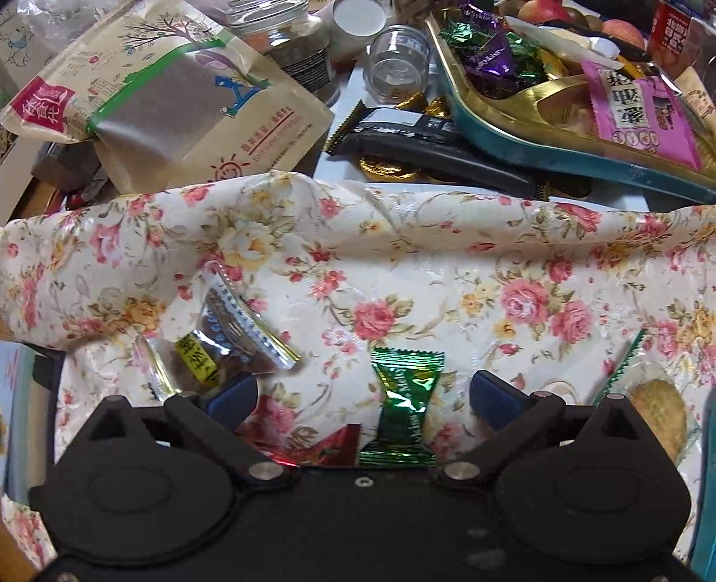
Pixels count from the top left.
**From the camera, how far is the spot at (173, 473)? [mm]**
The camera is 48 mm from the spot at (173, 473).

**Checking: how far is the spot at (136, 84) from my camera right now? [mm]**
About 138 mm.

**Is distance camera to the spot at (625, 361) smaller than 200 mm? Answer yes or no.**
yes

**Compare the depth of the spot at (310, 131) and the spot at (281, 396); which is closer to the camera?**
Looks like the spot at (281, 396).

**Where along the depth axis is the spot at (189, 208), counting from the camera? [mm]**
145 mm, roughly.

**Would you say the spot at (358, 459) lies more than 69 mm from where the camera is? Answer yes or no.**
yes

